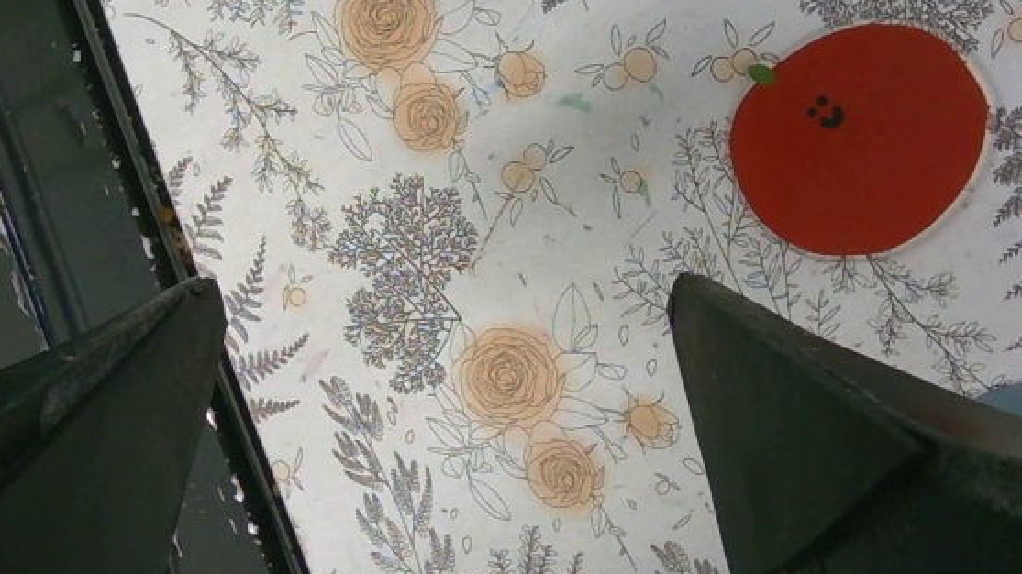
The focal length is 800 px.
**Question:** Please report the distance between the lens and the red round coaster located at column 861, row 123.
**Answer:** 27.7 centimeters.

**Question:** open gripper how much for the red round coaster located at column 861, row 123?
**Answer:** 8.5 centimeters.

